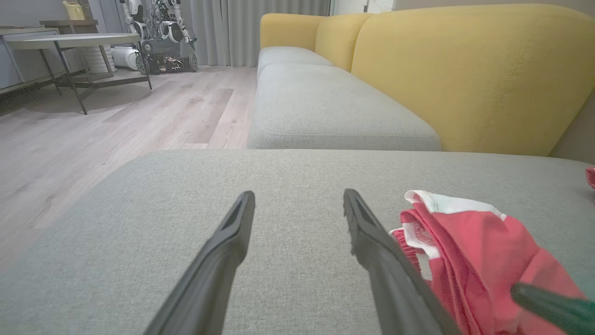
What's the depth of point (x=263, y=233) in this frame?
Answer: It's roughly 24.9 cm from the lens.
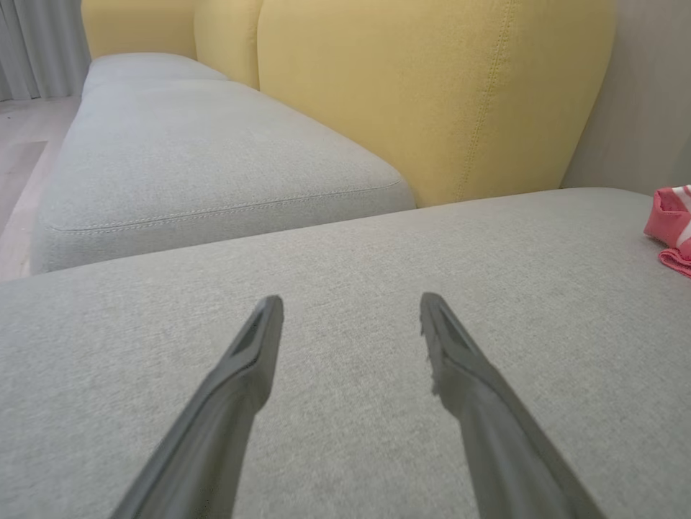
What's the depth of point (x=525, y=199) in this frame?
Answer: It's roughly 47.2 cm from the lens.
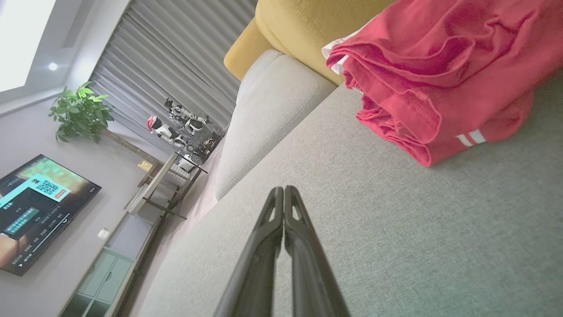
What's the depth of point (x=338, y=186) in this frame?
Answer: It's roughly 24.6 cm from the lens.
